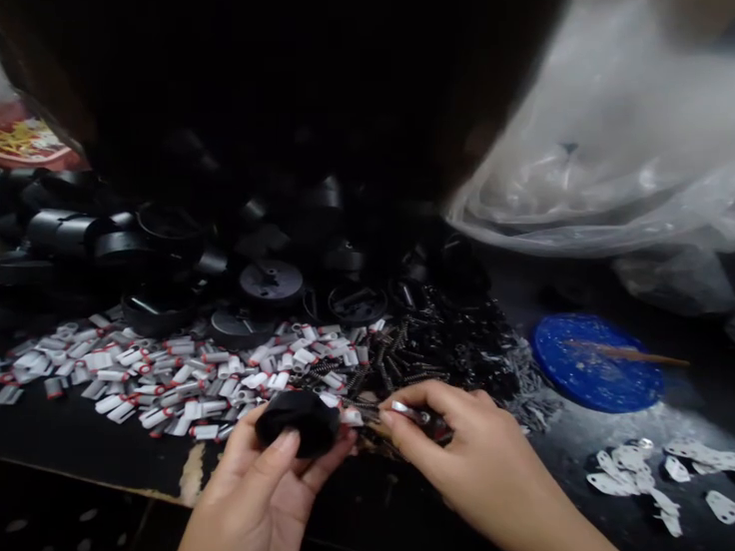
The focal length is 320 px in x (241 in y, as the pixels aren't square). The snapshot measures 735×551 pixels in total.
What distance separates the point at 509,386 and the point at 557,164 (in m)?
0.296

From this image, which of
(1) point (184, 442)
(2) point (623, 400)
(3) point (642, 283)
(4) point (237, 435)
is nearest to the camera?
(4) point (237, 435)

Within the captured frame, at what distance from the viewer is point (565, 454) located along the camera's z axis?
27.2 cm

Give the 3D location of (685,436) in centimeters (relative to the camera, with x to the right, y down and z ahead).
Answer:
(28.3, 19.6, 30.7)

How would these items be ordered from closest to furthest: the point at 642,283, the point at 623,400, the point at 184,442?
the point at 184,442 → the point at 623,400 → the point at 642,283

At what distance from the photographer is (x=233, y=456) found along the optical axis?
0.618 ft

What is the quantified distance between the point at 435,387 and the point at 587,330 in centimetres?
24.4

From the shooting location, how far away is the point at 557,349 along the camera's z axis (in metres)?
0.330

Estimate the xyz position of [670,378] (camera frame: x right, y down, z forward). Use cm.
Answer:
(30.1, 13.9, 34.2)

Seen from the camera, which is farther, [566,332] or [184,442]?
[566,332]

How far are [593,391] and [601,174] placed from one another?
0.287 m

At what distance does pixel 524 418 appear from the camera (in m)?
0.282

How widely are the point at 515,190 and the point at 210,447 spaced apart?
1.328ft

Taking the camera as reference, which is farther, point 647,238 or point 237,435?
point 647,238

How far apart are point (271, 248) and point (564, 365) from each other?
31.4 centimetres

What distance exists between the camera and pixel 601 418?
30.1 cm

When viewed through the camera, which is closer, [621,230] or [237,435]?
[237,435]

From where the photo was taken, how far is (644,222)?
12.43 inches

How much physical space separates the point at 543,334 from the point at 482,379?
10.9 cm

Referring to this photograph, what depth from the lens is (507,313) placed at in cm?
36.8

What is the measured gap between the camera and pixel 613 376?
316 mm

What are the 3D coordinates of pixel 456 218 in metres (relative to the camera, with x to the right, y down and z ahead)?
(0.095, -0.083, 0.360)

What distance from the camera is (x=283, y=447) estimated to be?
18.2 cm
